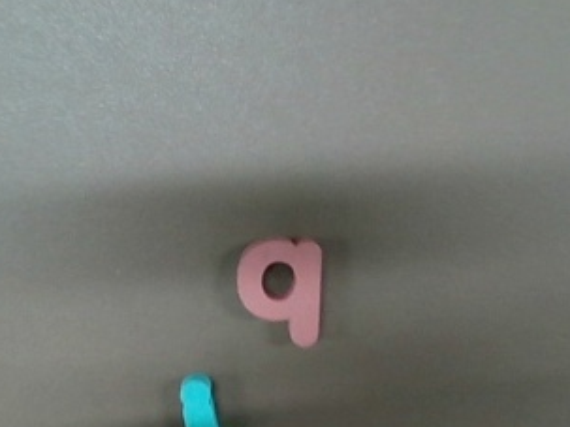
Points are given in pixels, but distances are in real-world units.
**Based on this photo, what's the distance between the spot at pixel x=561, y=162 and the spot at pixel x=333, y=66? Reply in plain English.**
The segment joining the spot at pixel x=561, y=162 and the spot at pixel x=333, y=66 has a length of 7.7 centimeters.

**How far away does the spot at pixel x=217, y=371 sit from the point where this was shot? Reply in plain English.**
Seen from the camera, the spot at pixel x=217, y=371 lies at a depth of 22.5 centimeters.

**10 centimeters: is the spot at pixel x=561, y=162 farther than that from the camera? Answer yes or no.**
yes

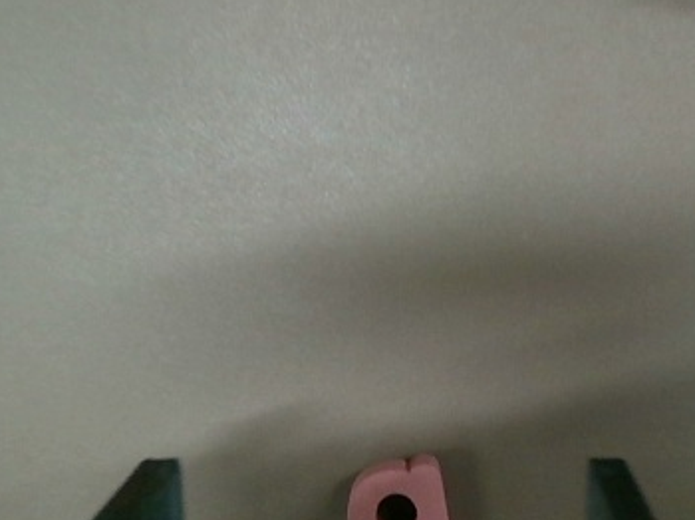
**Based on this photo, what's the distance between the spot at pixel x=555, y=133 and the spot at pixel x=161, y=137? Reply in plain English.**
The segment joining the spot at pixel x=555, y=133 and the spot at pixel x=161, y=137 has a length of 10.0 centimeters.

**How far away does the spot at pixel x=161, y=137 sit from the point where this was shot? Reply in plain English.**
Seen from the camera, the spot at pixel x=161, y=137 lies at a depth of 19.9 centimeters.

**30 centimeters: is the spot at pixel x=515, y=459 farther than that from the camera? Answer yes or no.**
no

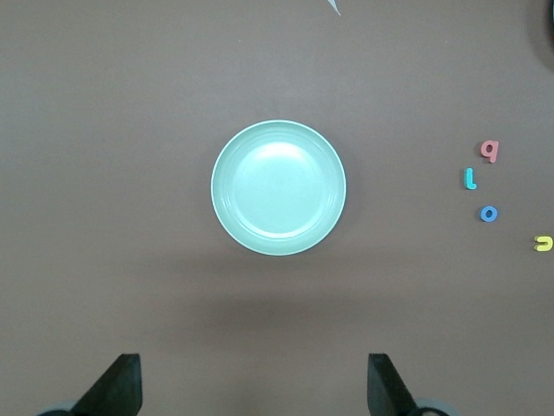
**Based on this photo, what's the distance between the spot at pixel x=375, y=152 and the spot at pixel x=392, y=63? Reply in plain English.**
The segment joining the spot at pixel x=375, y=152 and the spot at pixel x=392, y=63 has a length of 13.1 centimeters.

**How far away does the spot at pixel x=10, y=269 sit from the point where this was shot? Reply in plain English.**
Seen from the camera, the spot at pixel x=10, y=269 lies at a depth of 60.2 centimeters.

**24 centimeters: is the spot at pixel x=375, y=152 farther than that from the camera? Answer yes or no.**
yes

